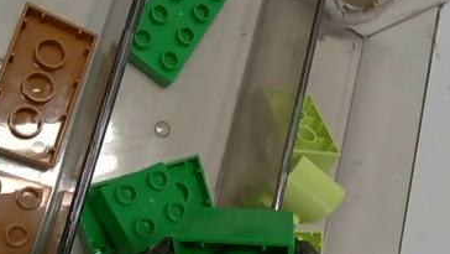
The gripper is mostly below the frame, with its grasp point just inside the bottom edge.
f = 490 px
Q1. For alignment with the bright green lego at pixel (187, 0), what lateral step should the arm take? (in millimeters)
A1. 30 millimeters to the left.

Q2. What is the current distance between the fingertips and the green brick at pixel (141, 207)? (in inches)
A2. About 2.8 inches.

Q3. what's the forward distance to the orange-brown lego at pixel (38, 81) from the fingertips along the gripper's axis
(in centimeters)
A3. About 9.1 centimeters.

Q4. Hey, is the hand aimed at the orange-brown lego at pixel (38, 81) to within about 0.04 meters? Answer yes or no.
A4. No.

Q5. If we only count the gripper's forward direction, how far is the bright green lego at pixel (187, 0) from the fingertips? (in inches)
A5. About 5.9 inches.

